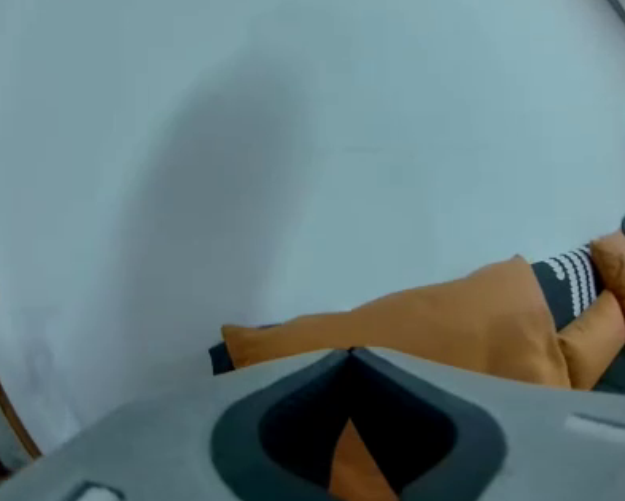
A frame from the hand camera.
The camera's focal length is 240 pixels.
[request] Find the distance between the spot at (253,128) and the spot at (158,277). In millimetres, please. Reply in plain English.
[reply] Roughly 281 mm in a straight line.
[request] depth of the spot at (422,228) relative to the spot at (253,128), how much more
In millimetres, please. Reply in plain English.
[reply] It's 60 mm deeper.
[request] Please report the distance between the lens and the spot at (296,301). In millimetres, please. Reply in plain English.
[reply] Roughly 396 mm.
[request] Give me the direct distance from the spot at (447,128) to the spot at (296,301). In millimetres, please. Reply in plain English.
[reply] Just about 448 mm.
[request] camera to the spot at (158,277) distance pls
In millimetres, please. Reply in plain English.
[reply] Approximately 361 mm.
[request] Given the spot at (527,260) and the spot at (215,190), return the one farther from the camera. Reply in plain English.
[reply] The spot at (527,260) is farther.
